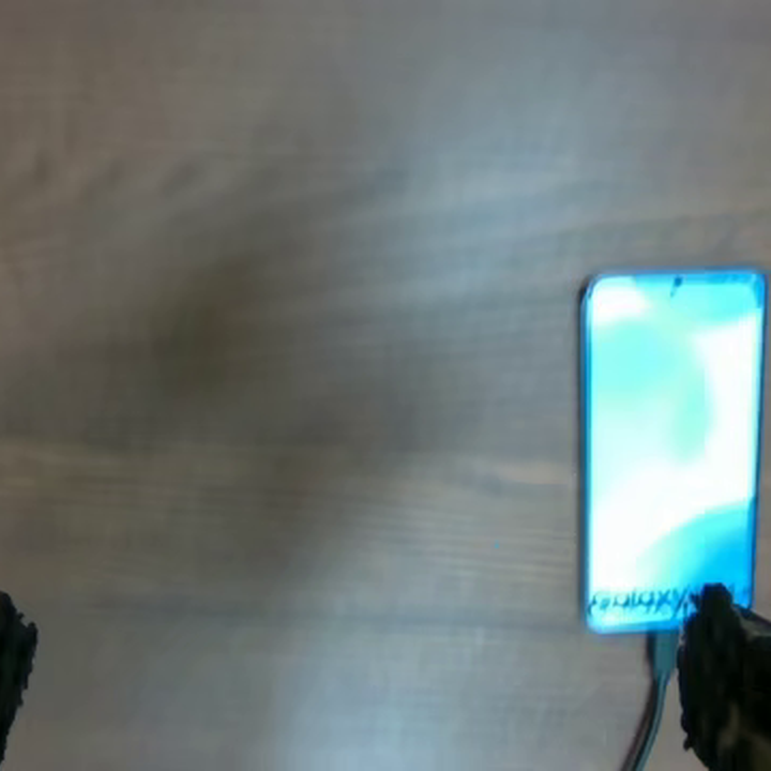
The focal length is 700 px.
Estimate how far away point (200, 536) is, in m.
0.310
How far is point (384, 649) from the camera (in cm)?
32.0
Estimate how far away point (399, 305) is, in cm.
29.4
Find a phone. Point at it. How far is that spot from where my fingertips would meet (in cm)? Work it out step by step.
Where the fingertips would meet: at (356, 633), depth: about 9.5 cm
Phone: at (673, 322), depth: about 28.7 cm
Forward = object depth - fingertip depth = 28.7 - 9.5 = 19.2 cm
Right of the fingertips: about 12.9 cm
Down from the fingertips: about -6.1 cm
Straight-line distance = sqrt(forward^2 + right^2 + down^2) = sqrt(19.2^2 + 12.9^2 + (-6.1)^2) = 23.9 cm
